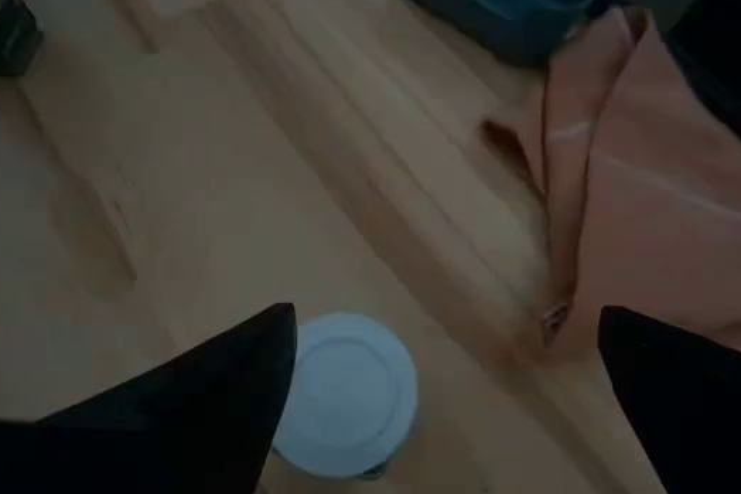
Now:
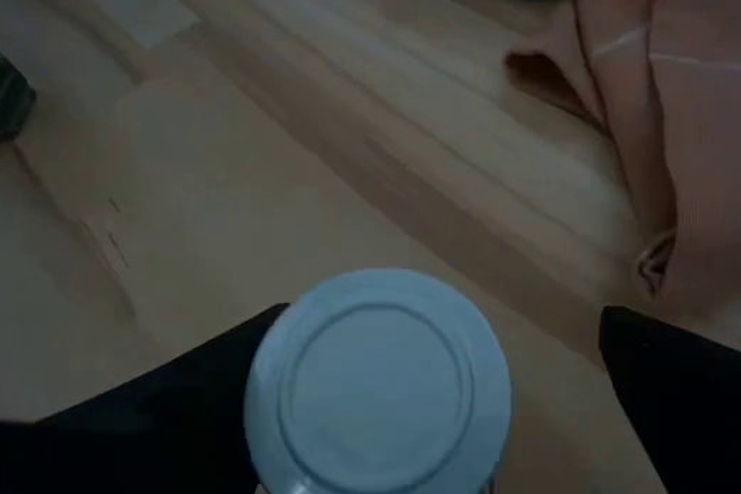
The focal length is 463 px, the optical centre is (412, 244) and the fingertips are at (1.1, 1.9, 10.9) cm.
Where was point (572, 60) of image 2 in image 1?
[532, 138]
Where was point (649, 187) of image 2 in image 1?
[563, 262]
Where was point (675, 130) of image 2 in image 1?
[591, 224]
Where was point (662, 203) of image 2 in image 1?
[568, 277]
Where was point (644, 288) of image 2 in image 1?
[541, 339]
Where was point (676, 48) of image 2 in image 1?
[611, 149]
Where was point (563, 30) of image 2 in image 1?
[532, 109]
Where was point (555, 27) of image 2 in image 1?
[526, 104]
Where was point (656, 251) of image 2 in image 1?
[555, 314]
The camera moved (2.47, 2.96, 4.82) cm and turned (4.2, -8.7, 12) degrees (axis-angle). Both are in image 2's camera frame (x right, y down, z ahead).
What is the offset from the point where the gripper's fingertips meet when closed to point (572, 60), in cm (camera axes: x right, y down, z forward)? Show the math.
In image 1: (532, 138)
Lens distortion: small
Without the rotation = (532, 138) rotated by (-4.2, 8.7, -12) degrees = (585, 138)
Parallax in y = 138 − 60 = 78 px
Pixels from centre = 138 − 244 = -106 px
Depth = (focal length × move down − pixels from centre × move ahead) ÷ parallax = (463 × 2.96 − (-106) × 4.82) ÷ 78 = (1370.48 − (-510.92)) ÷ 78 = 1881.4 ÷ 78 = 24.1 cm
Right of the camera = (x − centre x) × depth ÷ focal length = (572 − 412) × 24.1 ÷ 463 = 8.3 cm
Down from the camera = (y − centre y) × depth ÷ focal length = (60 − 244) × 24.1 ÷ 463 = -9.6 cm
Offset = (right, down, depth) − fingertips = (8.3, -9.6, 24.1) − (1.1, 1.9, 10.9) = (7.2, -11.5, 13.2) cm
Between the fingers? no
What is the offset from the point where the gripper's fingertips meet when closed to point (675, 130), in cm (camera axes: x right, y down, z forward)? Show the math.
In image 1: (591, 224)
Lens distortion: small
Without the rotation = (591, 224) rotated by (-4.2, 8.7, -12) degrees = (671, 210)
Parallax in y = 210 − 130 = 80 px
Pixels from centre = 210 − 244 = -34 px
Depth = (focal length × move down − pixels from centre × move ahead) ÷ parallax = (463 × 2.96 − (-34) × 4.82) ÷ 80 = (1370.48 − (-163.88)) ÷ 80 = 1534.36 ÷ 80 = 19.2 cm
Right of the camera ≈ 11.1 cm
Down from the camera ≈ -4.7 cm
Offset = (right, down, depth) − fingertips = (11.1, -4.7, 19.2) − (1.1, 1.9, 10.9) = (10.0, -6.6, 8.3) cm
Between the fingers? no
